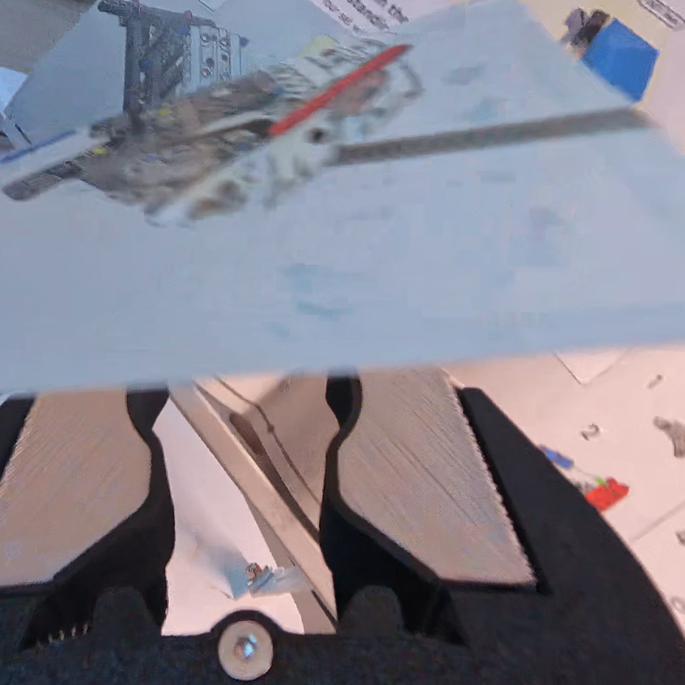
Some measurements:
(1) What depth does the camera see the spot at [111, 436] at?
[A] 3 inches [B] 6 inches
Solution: A
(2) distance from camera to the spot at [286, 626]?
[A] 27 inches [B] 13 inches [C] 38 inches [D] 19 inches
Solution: B
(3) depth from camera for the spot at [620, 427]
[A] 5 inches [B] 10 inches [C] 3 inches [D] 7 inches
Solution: D
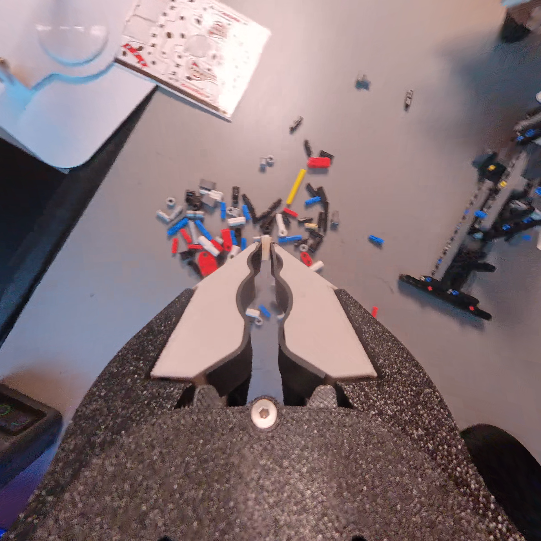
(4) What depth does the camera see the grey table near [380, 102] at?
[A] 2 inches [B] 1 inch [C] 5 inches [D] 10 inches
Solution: D
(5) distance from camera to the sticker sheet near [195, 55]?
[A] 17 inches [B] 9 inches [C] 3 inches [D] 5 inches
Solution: B
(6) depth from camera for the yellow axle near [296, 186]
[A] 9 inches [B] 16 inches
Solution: A
